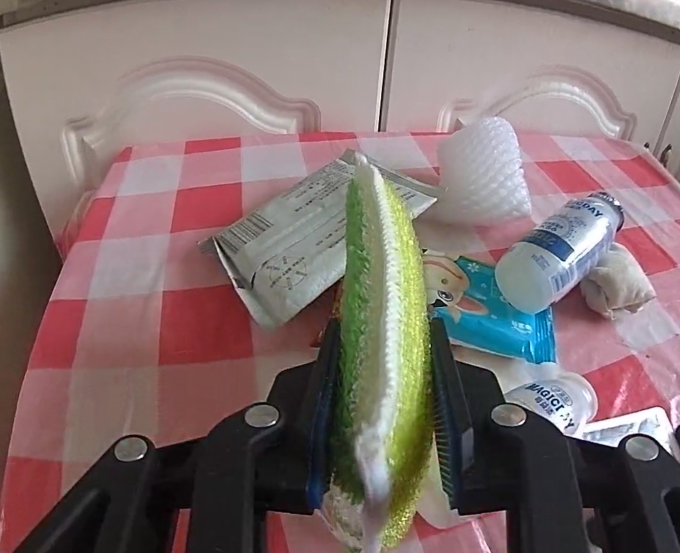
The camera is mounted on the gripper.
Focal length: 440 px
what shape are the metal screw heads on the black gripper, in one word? round
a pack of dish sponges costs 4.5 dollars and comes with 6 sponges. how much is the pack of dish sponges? the pack costs 4.5 dollars.
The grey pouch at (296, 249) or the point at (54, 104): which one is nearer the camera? the grey pouch at (296, 249)
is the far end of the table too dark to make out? no, it's lit well enough to see clearly.
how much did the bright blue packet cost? i can't tell what it cost from the photo.
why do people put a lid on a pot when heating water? a lid keeps the heat in so the water boils faster.
